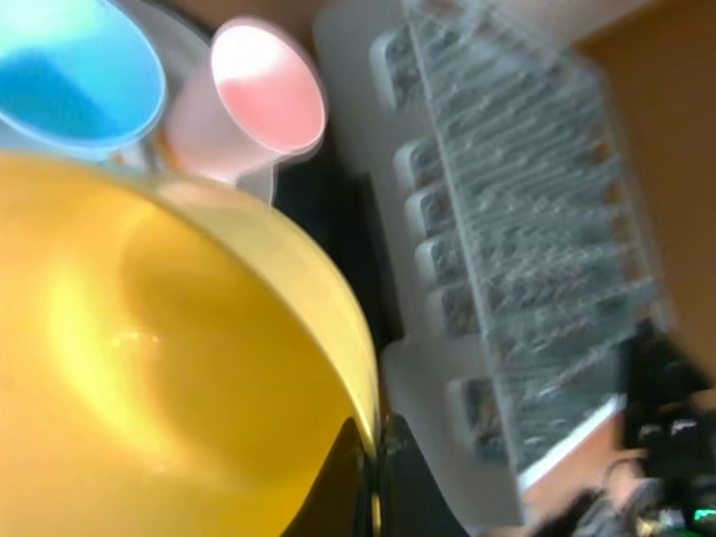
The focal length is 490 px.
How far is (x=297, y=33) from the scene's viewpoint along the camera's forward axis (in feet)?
1.392

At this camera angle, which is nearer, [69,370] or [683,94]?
[69,370]

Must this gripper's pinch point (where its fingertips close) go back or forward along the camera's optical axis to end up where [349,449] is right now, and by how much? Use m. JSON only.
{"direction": "back", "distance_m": 0.018}

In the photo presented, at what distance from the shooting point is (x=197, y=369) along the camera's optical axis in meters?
0.139

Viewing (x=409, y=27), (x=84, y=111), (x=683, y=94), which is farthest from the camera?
(x=683, y=94)

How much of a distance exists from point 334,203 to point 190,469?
0.945 ft

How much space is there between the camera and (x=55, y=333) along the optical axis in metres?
0.130

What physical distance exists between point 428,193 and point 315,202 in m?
0.092

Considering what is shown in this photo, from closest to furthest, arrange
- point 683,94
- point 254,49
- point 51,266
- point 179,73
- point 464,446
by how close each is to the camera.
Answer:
point 51,266 → point 254,49 → point 179,73 → point 464,446 → point 683,94

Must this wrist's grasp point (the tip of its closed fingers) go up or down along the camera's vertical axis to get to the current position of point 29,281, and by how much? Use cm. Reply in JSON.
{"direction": "up", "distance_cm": 3.1}

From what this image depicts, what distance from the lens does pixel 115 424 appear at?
0.136 meters

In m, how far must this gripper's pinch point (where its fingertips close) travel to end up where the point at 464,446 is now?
0.298

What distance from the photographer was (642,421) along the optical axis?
1.125 feet

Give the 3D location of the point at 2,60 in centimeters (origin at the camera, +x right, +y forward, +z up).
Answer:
(-15.5, 21.7, 9.1)

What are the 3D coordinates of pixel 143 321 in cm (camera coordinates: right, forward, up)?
(-5.9, 13.6, -1.5)

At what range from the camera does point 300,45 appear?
0.424 metres

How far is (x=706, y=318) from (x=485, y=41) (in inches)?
19.65

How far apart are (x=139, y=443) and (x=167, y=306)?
0.040 meters

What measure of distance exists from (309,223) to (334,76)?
155mm

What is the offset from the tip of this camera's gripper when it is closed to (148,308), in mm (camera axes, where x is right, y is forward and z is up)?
(-61, 40, 23)

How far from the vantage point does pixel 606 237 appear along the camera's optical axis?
601 millimetres

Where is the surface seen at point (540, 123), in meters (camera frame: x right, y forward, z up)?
(0.216, 0.561, 0.172)

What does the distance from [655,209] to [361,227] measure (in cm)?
53.0

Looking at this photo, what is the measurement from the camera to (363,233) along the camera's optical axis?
1.363 feet

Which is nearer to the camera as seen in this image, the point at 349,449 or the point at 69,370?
the point at 349,449

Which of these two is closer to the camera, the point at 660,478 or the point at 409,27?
the point at 660,478

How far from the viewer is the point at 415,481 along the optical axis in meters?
0.067
